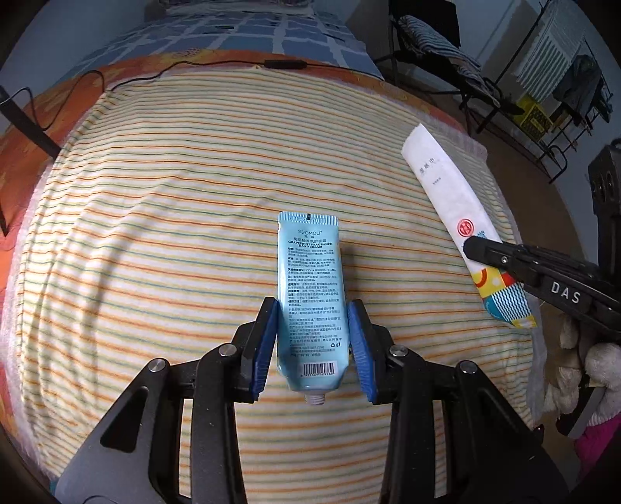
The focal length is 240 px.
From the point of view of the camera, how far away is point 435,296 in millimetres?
176

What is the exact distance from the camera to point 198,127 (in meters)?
0.18

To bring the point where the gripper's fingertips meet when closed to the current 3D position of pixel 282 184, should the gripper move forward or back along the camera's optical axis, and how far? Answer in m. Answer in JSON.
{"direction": "forward", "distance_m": 0.050}

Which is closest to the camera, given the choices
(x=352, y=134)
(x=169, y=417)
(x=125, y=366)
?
(x=169, y=417)

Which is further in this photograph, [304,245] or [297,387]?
[304,245]

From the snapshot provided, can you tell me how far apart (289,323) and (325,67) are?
42.7 cm

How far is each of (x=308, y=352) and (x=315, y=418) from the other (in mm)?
56

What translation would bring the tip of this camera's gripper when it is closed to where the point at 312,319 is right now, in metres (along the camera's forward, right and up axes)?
(-0.017, 0.001, -0.002)

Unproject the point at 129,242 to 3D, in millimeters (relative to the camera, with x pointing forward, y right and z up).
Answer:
(130, -125, 2)

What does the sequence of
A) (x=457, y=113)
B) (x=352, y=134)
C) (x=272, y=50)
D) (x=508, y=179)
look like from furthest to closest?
(x=457, y=113), (x=508, y=179), (x=272, y=50), (x=352, y=134)

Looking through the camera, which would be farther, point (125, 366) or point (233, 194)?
point (233, 194)

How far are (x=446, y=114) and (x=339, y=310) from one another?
54.2 cm

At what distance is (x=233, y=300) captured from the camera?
0.447ft

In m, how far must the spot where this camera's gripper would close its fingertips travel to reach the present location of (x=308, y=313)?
0.01

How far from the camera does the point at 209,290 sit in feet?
0.44

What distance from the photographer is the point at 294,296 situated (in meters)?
0.12

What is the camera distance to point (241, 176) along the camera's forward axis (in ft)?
0.57

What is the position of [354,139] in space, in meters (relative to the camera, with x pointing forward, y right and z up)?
(0.229, 0.046, 0.110)

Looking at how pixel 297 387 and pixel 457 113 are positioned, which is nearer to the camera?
pixel 297 387

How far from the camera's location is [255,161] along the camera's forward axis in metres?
0.18

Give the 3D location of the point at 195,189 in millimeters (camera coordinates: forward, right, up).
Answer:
(159, -86, 42)

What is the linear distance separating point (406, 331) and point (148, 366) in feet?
0.52

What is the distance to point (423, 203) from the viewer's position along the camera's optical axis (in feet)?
0.71

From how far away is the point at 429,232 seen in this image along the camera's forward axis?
20.2 cm

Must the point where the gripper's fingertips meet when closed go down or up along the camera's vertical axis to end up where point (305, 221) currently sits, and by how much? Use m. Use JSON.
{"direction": "up", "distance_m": 0.049}

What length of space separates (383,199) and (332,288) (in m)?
0.11

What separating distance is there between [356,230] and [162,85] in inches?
11.45
